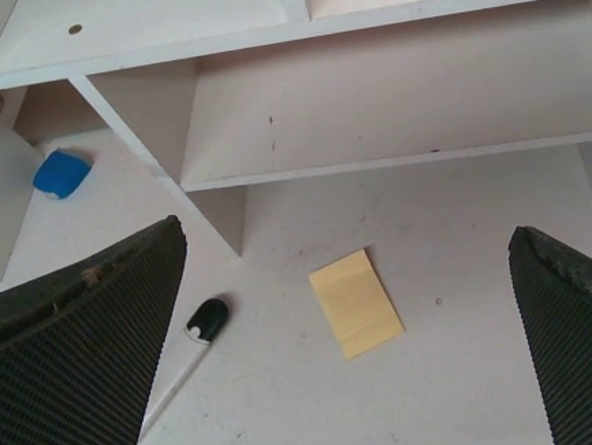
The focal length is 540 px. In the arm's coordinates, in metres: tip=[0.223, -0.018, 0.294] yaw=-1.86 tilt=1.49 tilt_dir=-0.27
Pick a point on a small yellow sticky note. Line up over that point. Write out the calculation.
Small yellow sticky note: pixel (357, 304)
Spot straight below the gripper: (428, 425)
Offset right in the picture: about -0.051 m
Offset up in the picture: about 0.089 m
Picture right, in the arm's axes = (cos(yaw), sin(yaw)) = (cos(-1.86), sin(-1.86)) = (-0.285, -0.958)
Picture up, in the arm's axes = (-sin(yaw), cos(yaw)) = (0.958, -0.285)
Move = offset right * picture right + offset up * picture up = -0.051 * (-0.285, -0.958) + 0.089 * (0.958, -0.285) = (0.100, 0.023) m
Goal = tip + move = (0.223, -0.018) + (0.100, 0.023) = (0.323, 0.005) m
Distance to move = sqrt(0.100^2 + 0.023^2) = 0.103 m
Already lined up (within 0.02 m)? 0.103 >= 0.02, so no
